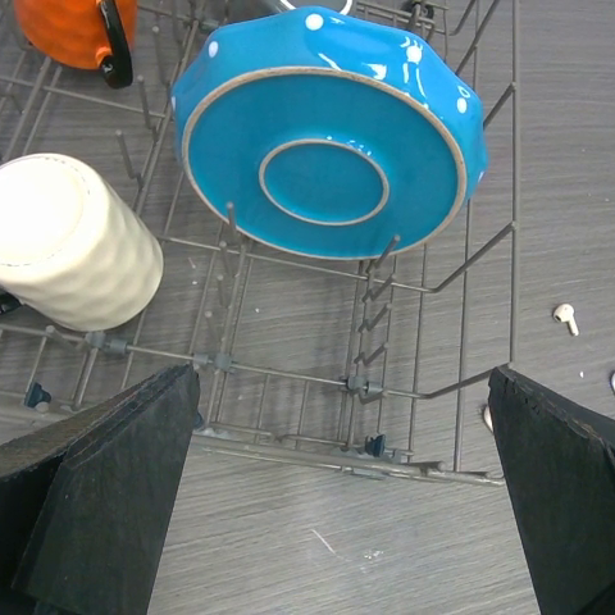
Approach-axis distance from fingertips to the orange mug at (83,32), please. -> Around 32.0 centimetres
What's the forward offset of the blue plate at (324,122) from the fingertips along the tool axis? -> Around 16.3 centimetres
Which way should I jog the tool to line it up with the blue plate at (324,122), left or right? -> Left
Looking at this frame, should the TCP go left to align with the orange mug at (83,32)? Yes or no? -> Yes
